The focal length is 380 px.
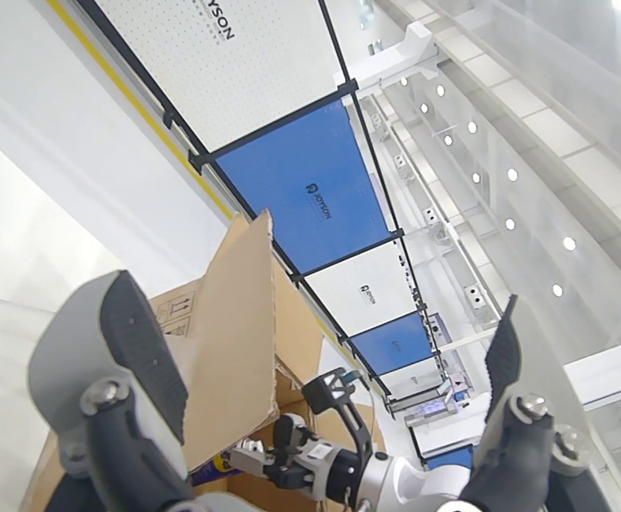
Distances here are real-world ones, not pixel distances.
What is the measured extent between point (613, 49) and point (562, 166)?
1641 millimetres

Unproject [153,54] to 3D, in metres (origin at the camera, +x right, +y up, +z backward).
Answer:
(-0.835, 1.066, -2.041)

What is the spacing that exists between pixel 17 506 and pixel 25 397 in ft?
0.315

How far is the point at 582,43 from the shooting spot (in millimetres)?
5154

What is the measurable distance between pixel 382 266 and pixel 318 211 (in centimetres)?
93.5

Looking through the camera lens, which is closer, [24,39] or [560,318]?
[24,39]

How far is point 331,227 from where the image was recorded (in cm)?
312.3

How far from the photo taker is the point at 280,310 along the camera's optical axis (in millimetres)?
575

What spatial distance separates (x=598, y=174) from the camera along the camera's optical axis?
17.361 feet

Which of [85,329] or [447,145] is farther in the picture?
[447,145]

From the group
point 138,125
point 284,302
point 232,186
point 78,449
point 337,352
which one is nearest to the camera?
point 78,449

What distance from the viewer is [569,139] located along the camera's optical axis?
5675mm

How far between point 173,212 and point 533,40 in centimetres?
663.2

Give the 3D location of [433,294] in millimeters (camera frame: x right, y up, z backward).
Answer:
(2249, -705, -6789)

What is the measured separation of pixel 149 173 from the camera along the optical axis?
6.405ft

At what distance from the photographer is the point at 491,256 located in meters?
6.891

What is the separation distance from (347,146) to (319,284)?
1410 millimetres

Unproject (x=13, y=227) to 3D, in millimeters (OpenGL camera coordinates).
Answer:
(-333, 32, -420)

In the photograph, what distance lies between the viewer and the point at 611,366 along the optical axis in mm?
4603

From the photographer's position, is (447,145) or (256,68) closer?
(256,68)

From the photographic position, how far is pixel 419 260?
715.5 cm

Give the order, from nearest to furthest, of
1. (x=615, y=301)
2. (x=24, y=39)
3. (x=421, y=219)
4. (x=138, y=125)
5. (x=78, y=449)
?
(x=78, y=449)
(x=24, y=39)
(x=138, y=125)
(x=615, y=301)
(x=421, y=219)

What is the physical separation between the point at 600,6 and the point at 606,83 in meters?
0.995
